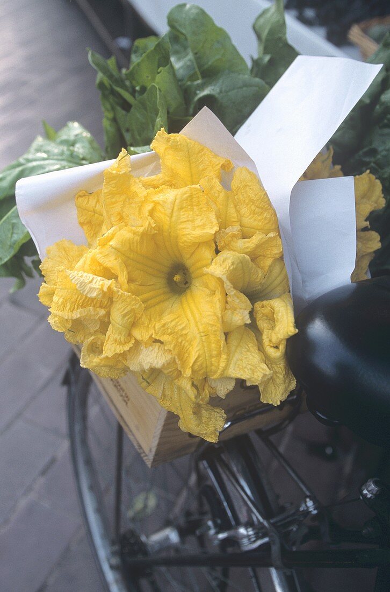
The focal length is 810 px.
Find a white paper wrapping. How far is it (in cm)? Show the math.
Location: (264, 154)
Edge pixels: (19, 210), (347, 177)
Span in pixels = sqrt((347 - 19)^2 + (210 - 177)^2) = 330 px
Actual span: about 36.4 cm
Depth = focal length * actual span / span in pixels = 810 * 36.4 / 330 = 89.3 cm
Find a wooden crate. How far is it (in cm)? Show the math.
Location: (164, 422)
Edge pixels: (116, 415), (282, 419)
Span in pixels = sqrt((282 - 116)^2 + (419 - 415)^2) = 166 px
Actual span: about 20.2 cm
Depth = focal length * actual span / span in pixels = 810 * 20.2 / 166 = 98.6 cm
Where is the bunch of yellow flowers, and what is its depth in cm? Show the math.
Location: (176, 283)
Edge pixels: (124, 151), (216, 439)
Span in pixels = sqrt((216 - 124)^2 + (439 - 151)^2) = 302 px
Actual span: about 31.4 cm
Depth = focal length * actual span / span in pixels = 810 * 31.4 / 302 = 84.2 cm
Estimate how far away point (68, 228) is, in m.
0.95
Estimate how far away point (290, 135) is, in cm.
91.2
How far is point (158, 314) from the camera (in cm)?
85.1
